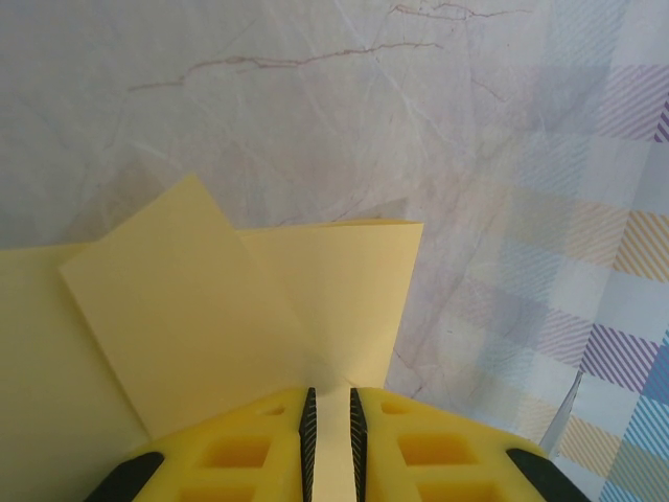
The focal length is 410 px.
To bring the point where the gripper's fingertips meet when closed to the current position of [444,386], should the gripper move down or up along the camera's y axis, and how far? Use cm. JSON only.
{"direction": "down", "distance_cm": 2.0}

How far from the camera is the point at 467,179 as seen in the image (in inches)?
5.00

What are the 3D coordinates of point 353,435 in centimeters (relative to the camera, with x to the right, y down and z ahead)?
(0.6, 4.2, 9.4)

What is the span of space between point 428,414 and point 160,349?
47 mm

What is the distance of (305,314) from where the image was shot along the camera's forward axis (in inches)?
3.24

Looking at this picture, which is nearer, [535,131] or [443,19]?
[443,19]

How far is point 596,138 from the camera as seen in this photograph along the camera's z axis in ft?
0.800

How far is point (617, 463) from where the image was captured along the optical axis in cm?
63.4

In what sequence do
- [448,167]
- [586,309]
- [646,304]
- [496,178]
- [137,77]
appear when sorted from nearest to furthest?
1. [137,77]
2. [448,167]
3. [496,178]
4. [586,309]
5. [646,304]

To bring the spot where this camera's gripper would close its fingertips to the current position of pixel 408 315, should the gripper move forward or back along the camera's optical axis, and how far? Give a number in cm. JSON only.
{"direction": "forward", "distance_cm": 3.0}

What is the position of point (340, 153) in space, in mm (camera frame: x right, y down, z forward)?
(2, -19, 81)

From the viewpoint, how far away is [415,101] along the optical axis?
0.311ft

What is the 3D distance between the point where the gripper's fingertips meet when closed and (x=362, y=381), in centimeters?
1.6

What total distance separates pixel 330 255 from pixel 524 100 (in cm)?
10.6

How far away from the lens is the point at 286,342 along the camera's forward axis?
8.1 cm

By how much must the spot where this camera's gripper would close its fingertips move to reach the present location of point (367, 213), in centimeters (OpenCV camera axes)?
(0.8, -4.4, 0.0)

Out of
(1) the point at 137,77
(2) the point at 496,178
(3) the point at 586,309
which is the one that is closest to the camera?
(1) the point at 137,77

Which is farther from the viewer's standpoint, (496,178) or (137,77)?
(496,178)

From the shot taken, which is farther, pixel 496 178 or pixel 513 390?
pixel 513 390

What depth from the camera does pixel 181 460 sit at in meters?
0.060

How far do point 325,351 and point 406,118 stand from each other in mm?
56

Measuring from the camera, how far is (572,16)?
0.506ft

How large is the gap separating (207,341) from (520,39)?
12.8 centimetres

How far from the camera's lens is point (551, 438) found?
54.1 cm

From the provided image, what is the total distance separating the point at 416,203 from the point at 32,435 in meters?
0.090

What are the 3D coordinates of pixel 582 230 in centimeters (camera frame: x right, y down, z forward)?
(18.4, -1.6, 29.4)

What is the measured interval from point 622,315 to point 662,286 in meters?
0.064
